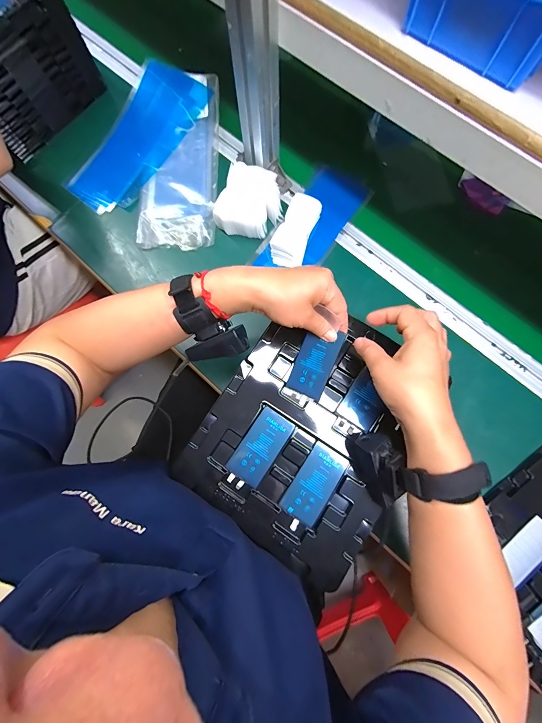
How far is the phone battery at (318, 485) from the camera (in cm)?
34.7
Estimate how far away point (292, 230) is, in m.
0.47
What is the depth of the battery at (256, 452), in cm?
35.8
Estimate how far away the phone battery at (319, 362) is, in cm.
36.5
